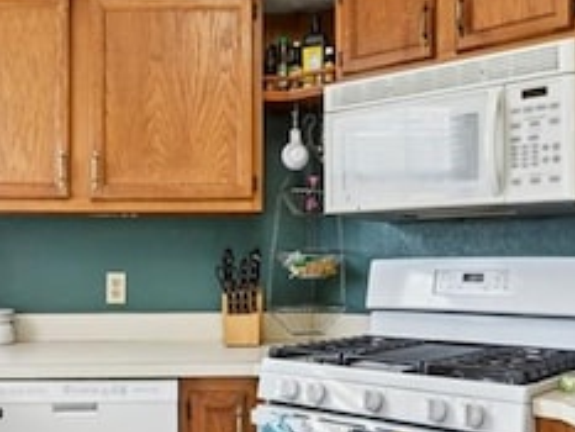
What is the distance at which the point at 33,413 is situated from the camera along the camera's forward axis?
2111 millimetres

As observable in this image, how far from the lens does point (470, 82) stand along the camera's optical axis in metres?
2.13

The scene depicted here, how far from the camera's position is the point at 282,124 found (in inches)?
111

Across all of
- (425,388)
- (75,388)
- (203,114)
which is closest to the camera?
(425,388)

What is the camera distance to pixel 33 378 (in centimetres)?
212

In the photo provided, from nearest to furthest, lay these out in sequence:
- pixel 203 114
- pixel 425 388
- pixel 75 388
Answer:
pixel 425 388 < pixel 75 388 < pixel 203 114

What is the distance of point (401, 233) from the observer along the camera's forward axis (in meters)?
2.64

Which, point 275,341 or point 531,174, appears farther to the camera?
point 275,341

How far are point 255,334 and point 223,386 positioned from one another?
0.36 metres

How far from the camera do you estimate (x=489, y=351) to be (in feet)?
7.00

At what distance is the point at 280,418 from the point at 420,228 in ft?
2.96

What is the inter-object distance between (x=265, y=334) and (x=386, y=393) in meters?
0.87

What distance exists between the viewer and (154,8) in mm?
2509

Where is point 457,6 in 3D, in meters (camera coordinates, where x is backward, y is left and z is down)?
(-2.20, -0.47, -0.58)

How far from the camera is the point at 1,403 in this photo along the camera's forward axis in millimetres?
2105

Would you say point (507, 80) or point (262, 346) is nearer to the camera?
point (507, 80)

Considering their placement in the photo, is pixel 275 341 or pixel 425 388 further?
pixel 275 341

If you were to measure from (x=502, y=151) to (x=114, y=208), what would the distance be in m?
1.23

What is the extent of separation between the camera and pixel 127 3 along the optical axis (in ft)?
8.21

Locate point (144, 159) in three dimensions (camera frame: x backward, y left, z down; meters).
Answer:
(-2.49, 0.48, -0.18)

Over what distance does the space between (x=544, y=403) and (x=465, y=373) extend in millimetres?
184

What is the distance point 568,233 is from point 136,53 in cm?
147

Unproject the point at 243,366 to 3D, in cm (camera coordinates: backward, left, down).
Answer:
(-220, 14, 45)
